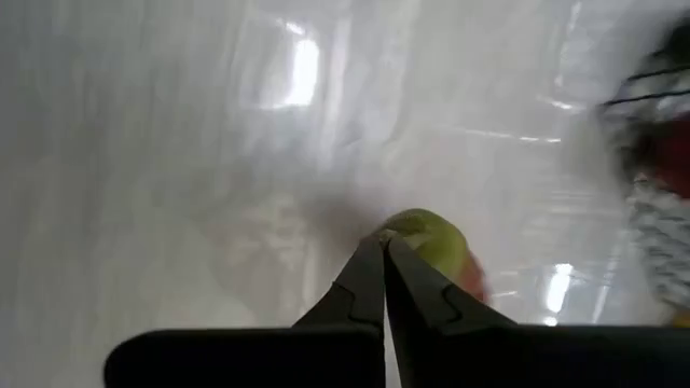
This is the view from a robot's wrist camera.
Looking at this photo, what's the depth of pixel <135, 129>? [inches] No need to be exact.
approx. 5 in

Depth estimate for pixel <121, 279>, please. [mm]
approx. 138 mm

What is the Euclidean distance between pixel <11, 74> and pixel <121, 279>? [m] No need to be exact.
approx. 0.08 m

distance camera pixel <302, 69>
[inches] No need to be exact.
approx. 6 in

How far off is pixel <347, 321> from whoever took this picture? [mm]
approx. 60 mm

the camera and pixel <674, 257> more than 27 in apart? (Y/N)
N

